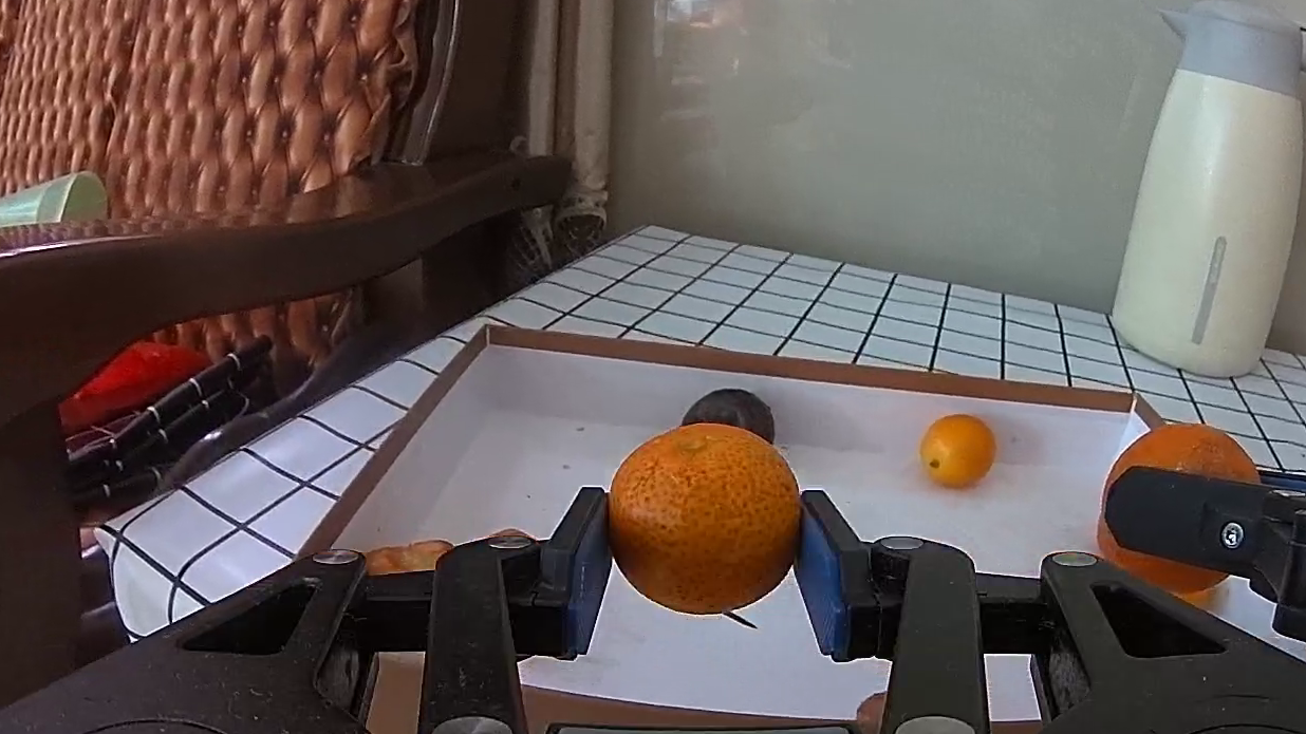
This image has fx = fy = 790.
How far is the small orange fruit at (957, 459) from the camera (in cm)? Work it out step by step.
Real span ~ 3.3 cm
Edges: (957, 414), (957, 487)
Span in pixels = 487 - 414 = 73 px
Distance = focal length * real span / span in pixels = 790 * 3.3 / 73 = 35.7 cm
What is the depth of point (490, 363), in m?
0.372
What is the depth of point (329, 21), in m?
0.599
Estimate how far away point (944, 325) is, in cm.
55.6
